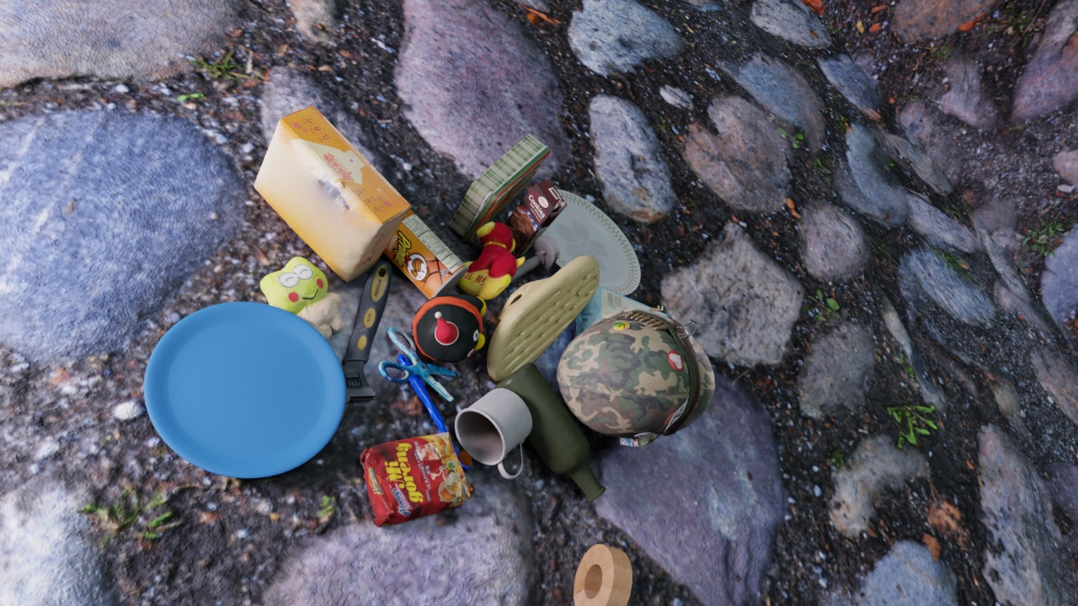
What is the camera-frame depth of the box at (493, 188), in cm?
127.3
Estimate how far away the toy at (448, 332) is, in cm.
105.8
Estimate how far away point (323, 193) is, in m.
1.01
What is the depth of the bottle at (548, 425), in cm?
108.0
